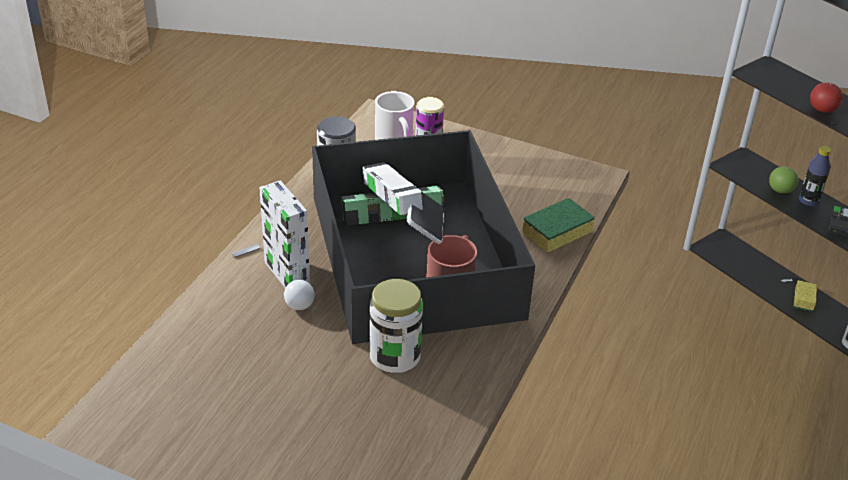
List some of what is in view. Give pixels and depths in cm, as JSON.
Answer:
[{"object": "mug", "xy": [393, 115], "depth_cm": 218.4}, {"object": "box", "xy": [392, 187], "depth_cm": 191.4}]

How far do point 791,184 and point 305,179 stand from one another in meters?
1.61

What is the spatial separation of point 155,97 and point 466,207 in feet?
7.49

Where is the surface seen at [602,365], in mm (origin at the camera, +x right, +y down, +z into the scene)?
(494, 347, 3076)

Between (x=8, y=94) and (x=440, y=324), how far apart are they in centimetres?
261.8

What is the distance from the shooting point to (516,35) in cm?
430.9

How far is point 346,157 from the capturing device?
2.06 m

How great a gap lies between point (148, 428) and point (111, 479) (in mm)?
738

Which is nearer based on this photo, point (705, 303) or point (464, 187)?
point (464, 187)

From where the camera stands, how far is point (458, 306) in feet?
5.92

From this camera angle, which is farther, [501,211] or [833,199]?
[833,199]

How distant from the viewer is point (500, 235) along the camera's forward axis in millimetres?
1953

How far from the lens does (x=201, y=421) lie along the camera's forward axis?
1.66m

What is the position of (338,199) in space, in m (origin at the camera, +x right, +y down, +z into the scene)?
(-0.161, -0.076, 2.098)

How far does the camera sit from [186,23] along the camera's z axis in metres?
4.43

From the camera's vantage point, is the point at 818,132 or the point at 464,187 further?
the point at 818,132

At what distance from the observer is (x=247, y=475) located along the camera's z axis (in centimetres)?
158.9

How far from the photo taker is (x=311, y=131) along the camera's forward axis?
3.92 meters
